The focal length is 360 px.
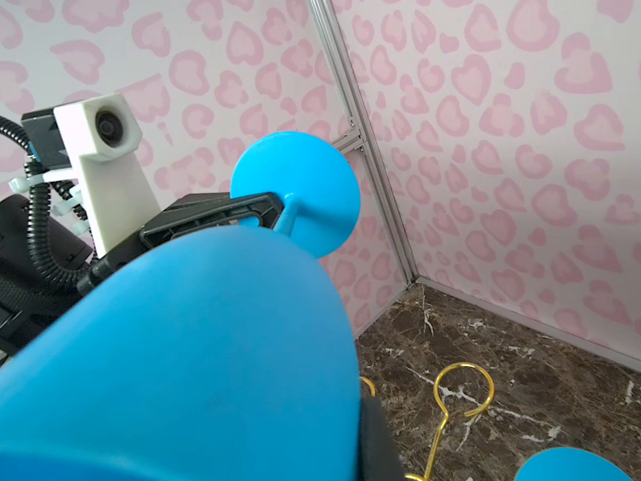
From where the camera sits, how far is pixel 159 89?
63.2cm

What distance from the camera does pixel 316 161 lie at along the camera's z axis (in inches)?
7.58

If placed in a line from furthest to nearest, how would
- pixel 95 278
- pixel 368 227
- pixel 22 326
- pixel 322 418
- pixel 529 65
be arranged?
pixel 368 227
pixel 529 65
pixel 22 326
pixel 95 278
pixel 322 418

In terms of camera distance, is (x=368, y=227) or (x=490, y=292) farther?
(x=368, y=227)

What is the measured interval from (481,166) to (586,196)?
175mm

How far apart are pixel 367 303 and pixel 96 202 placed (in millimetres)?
807

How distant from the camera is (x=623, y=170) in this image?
45.0cm

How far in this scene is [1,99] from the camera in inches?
21.31

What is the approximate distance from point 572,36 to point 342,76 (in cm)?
45.3

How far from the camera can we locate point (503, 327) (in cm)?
71.6

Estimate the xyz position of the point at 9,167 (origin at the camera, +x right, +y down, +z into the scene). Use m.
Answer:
(-0.452, -0.103, 0.561)

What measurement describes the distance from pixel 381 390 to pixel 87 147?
26.09 inches

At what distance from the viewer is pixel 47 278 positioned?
245 millimetres

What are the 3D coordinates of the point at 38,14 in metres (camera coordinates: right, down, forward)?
(-0.409, -0.310, 0.539)

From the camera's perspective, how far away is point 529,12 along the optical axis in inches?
17.50

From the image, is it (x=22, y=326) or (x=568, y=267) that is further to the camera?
(x=568, y=267)

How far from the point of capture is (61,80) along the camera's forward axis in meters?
0.568

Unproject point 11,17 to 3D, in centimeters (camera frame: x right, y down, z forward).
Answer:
(-43.5, -29.9, 52.7)

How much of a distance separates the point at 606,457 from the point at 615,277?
23.8cm

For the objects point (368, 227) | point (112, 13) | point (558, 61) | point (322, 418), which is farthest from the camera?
point (368, 227)

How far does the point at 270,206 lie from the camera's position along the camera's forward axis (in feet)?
0.660

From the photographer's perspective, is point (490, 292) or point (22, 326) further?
point (490, 292)

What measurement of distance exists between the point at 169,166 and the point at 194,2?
0.899ft
